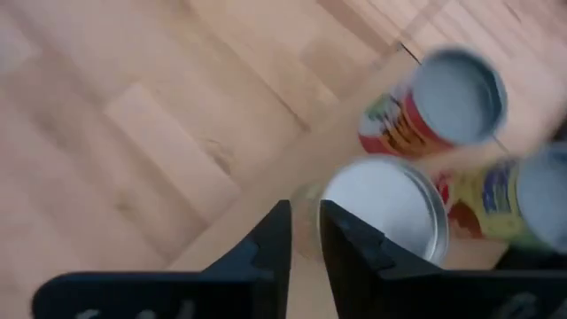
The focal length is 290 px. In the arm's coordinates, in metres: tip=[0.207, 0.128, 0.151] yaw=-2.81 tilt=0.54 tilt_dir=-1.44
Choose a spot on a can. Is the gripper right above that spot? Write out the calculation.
Can: pixel (439, 113)
Going straight down, the gripper lands at: (272, 210)
Gap right in the picture ≈ 0.091 m
Gap up in the picture ≈ 0.058 m
Picture right, in the arm's axes = (cos(yaw), sin(yaw)) = (cos(-2.81), sin(-2.81)) = (-0.946, -0.326)
Picture up, in the arm's axes = (-sin(yaw), cos(yaw)) = (0.326, -0.946)
Move = gap right × picture right + gap up × picture up = 0.091 × (-0.946, -0.326) + 0.058 × (0.326, -0.946) = (-0.067, -0.085) m
New position = tip + move = (0.207, 0.128) + (-0.067, -0.085) = (0.140, 0.043) m
Length of the move = √((-0.067)² + (-0.085)²) = 0.108 m
Lined up (within 0.02 m)? 0.108 ≥ 0.02, so no
